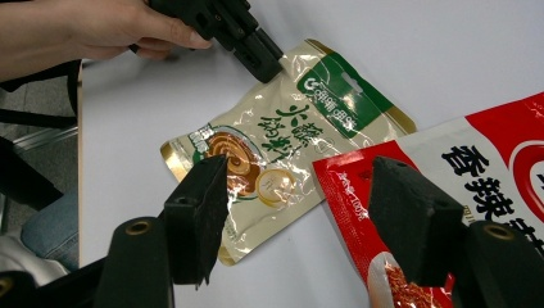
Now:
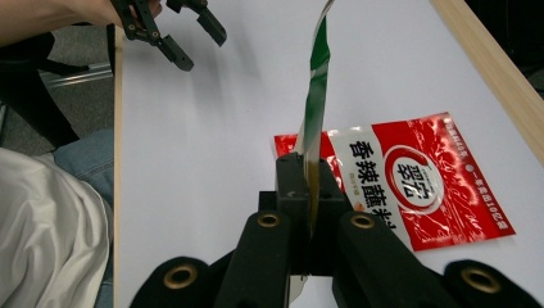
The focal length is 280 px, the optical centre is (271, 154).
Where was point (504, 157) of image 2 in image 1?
out of view
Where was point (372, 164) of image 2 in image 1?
[494, 183]
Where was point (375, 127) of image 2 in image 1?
[473, 120]
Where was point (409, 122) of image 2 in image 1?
[527, 102]
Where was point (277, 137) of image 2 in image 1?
[319, 164]
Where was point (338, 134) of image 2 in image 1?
[414, 141]
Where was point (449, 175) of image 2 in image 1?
out of view
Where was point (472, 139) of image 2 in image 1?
out of view
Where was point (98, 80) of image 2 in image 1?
hidden
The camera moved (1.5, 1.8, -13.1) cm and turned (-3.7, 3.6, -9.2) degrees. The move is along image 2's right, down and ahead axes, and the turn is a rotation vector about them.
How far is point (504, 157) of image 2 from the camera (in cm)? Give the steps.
In image 1: out of view, so can't triangulate
Depth ≈ 33.7 cm
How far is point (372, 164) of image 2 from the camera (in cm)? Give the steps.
In image 1: (494, 183)
Lens distortion: small
Corrected for the turn = (494, 183) rotated by (3.7, -3.6, 9.2) degrees = (459, 196)
Disparity in x = 459 − 372 = 87 px
Pixels from centre = 459 − 271 = 188 px
Depth = (focal length × move right − pixels from centre × move ahead) ÷ disparity = (280 × 1.5 − 188 × (-13.1)) ÷ 87 = (420 − (-2462.8)) ÷ 87 = 2882.8 ÷ 87 = 33.1 cm
